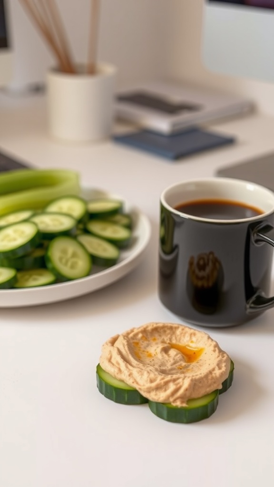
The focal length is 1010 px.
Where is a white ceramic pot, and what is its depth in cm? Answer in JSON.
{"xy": [81, 104], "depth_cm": 123.5}
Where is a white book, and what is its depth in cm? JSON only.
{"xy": [176, 105], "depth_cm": 132.4}
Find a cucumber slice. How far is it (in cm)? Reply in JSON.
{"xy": [188, 411], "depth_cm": 74.1}
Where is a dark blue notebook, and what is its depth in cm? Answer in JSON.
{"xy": [175, 142], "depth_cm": 123.5}
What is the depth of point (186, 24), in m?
1.469
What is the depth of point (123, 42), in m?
1.487
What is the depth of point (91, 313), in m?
0.868
